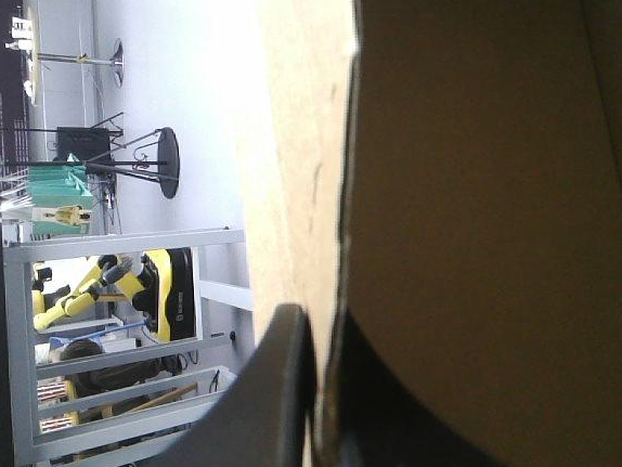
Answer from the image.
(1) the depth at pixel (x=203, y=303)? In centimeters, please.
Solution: Roughly 333.4 cm.
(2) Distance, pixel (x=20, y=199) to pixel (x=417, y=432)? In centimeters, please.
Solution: About 384.3 cm, straight-line.
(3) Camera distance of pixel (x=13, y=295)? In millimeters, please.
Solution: Roughly 1603 mm.
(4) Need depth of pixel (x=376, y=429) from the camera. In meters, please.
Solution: Close to 0.072 m.
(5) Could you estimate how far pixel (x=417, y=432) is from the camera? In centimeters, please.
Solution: I'd estimate 7.1 cm.
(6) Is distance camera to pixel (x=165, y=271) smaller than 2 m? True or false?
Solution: false
